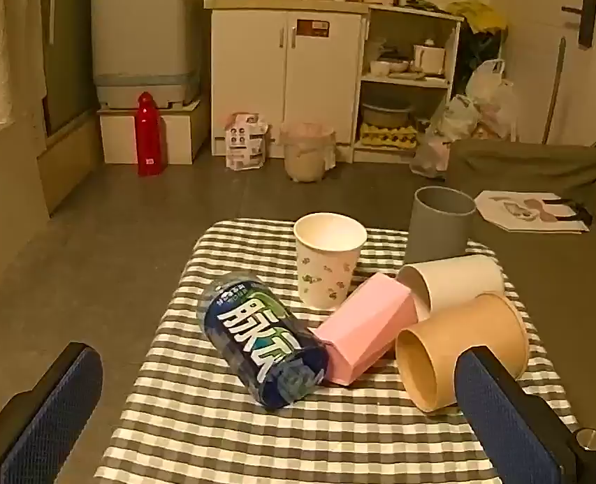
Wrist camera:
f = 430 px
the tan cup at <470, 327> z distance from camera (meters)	0.31
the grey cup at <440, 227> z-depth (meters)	0.43
